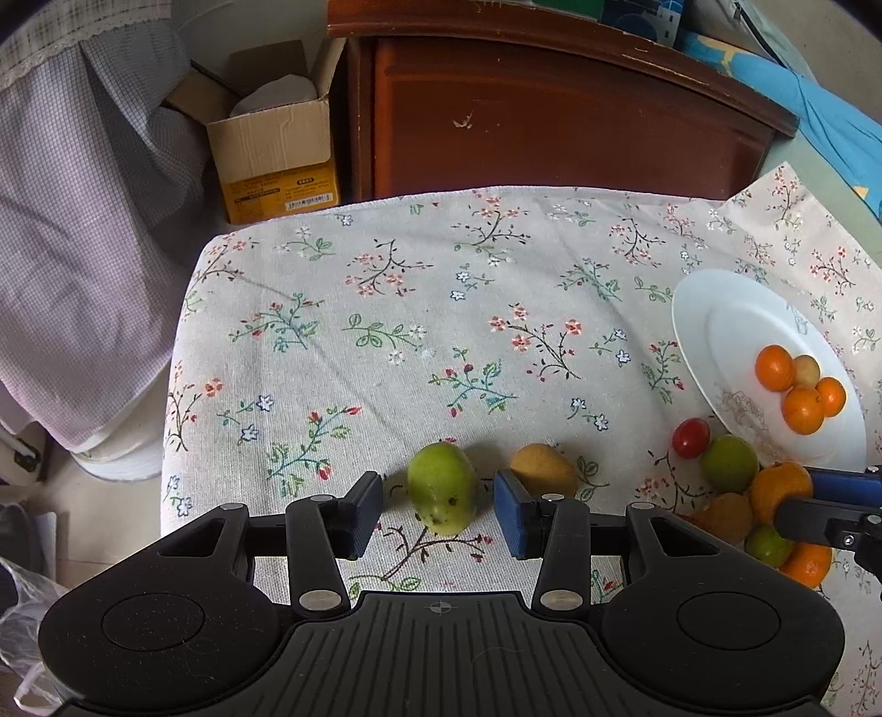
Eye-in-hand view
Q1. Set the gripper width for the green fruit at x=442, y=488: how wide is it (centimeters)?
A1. 2.8 cm

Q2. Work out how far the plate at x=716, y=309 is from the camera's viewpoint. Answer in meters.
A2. 0.260 m

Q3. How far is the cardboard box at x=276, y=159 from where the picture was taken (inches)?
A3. 13.7 in

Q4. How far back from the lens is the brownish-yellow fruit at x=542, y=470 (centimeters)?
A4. 15.7 cm

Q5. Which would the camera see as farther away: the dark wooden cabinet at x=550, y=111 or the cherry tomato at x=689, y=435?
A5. the dark wooden cabinet

